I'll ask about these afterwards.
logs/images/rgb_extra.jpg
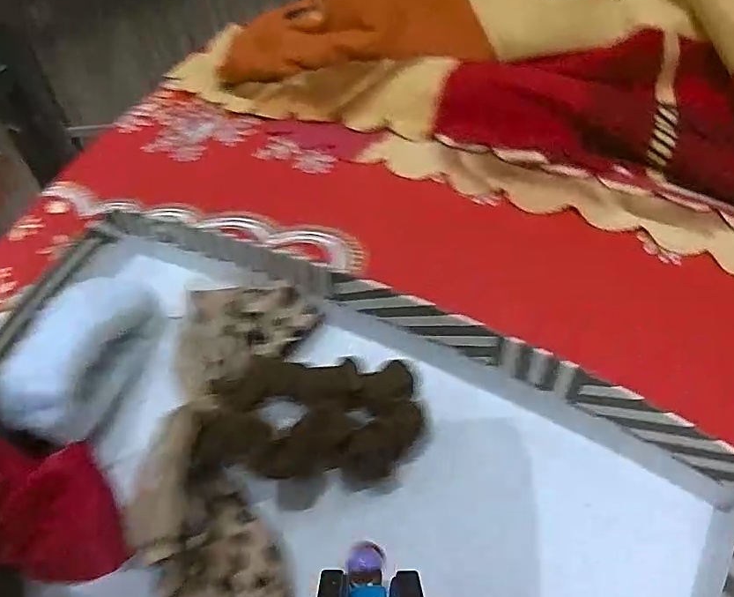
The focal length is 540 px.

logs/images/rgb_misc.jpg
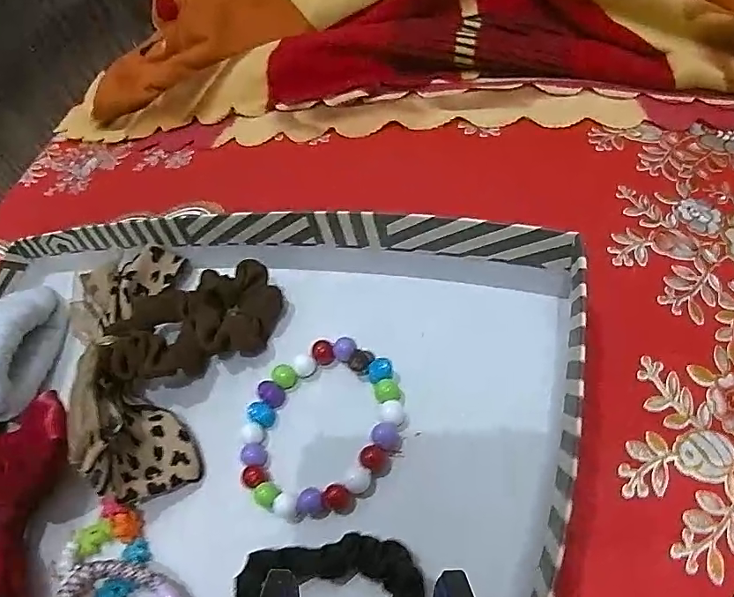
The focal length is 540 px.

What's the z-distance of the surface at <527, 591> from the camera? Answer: 0.142 meters
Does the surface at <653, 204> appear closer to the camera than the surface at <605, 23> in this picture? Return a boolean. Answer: true
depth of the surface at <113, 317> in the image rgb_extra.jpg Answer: 0.214 meters
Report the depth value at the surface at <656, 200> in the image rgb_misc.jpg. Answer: 0.248 meters
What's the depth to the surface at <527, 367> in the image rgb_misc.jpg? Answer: 0.197 meters
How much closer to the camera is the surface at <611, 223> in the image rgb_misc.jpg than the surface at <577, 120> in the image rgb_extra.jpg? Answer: 0.058 meters
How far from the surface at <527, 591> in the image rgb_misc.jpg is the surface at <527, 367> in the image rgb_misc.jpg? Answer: 0.083 meters
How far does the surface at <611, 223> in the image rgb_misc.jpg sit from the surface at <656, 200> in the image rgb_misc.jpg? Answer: 0.034 meters
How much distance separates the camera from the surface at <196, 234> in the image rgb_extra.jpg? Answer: 0.244 meters
